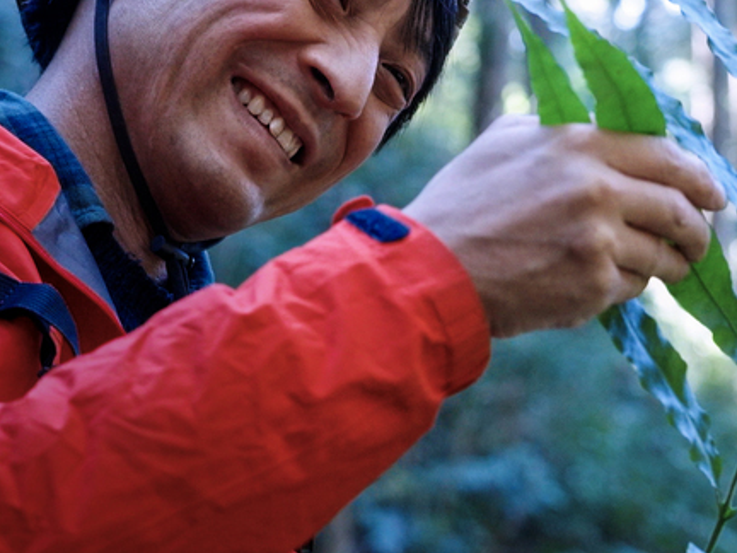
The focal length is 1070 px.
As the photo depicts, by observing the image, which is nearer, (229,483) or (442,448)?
(229,483)

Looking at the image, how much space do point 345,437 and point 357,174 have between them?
25.8 feet

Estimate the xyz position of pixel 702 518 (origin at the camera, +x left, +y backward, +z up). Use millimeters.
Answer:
(-3008, -10078, -2181)

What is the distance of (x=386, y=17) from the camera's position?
1.58 meters

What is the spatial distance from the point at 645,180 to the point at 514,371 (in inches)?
329

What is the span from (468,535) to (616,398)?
3.04 metres

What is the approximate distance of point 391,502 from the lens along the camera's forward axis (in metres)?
7.98

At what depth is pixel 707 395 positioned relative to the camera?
45.4ft

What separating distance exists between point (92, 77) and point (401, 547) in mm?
6546

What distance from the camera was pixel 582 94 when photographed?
1090mm

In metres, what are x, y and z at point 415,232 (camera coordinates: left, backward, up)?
(-0.04, -0.92, 0.04)

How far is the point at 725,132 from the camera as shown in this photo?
16555mm

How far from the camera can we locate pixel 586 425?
9.63 meters

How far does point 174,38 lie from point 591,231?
2.51ft

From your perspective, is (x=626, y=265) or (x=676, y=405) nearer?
(x=626, y=265)

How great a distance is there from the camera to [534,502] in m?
8.60

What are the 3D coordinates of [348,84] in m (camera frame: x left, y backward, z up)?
(0.03, -1.50, 0.27)

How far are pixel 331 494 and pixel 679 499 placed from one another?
9.74 m

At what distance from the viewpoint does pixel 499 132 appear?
1.00 meters

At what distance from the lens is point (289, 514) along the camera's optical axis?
2.79 ft

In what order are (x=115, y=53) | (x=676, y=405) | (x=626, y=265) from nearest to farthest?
1. (x=626, y=265)
2. (x=676, y=405)
3. (x=115, y=53)

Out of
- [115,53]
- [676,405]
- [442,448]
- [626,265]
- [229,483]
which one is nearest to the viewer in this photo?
[229,483]

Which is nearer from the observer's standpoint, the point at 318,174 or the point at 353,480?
the point at 353,480
